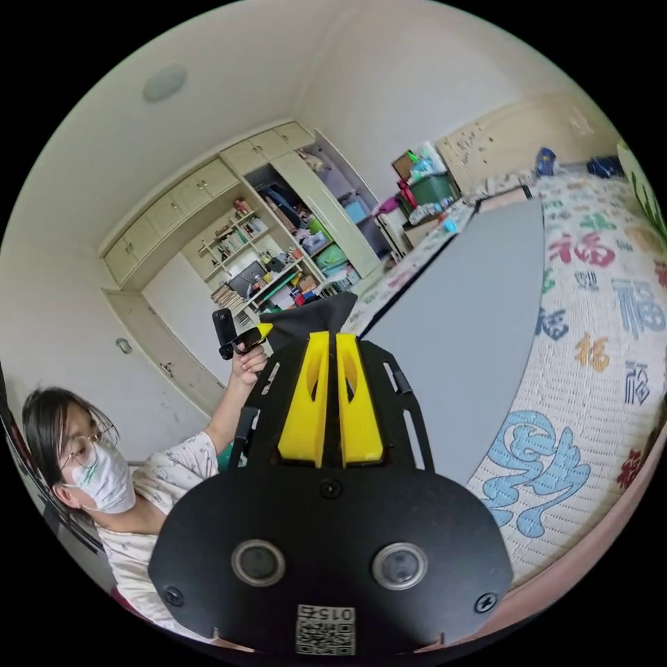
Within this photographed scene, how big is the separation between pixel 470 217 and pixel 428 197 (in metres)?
0.996

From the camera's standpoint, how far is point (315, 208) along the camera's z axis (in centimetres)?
270.0

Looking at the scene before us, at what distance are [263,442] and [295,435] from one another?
0.038 ft

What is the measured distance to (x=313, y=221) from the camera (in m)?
2.826

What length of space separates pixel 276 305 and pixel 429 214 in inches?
98.73

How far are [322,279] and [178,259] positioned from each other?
8.500ft

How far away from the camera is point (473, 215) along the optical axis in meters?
1.067

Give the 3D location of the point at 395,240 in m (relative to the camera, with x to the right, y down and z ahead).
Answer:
(0.909, -1.410, 2.575)

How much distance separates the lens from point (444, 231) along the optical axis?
1217 mm

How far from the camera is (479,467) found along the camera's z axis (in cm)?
21.7

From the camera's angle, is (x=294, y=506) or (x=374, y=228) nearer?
(x=294, y=506)

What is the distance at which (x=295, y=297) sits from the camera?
321.5 centimetres

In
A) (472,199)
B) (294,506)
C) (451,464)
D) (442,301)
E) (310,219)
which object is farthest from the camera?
(310,219)

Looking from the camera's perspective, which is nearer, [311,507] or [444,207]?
[311,507]

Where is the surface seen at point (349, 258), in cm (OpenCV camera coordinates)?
(25.6, -128.1, 303.6)

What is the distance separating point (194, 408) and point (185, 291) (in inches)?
78.20

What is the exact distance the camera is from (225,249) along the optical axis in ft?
9.356

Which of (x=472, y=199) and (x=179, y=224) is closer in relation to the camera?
(x=472, y=199)

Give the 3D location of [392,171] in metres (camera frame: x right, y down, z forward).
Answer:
(0.853, -2.378, 2.132)

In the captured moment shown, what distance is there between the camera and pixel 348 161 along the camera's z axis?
2.434 metres

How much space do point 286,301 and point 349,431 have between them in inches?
127.51

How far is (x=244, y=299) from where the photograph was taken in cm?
274.5

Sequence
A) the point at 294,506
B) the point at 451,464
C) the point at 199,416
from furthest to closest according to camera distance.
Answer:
the point at 199,416, the point at 451,464, the point at 294,506
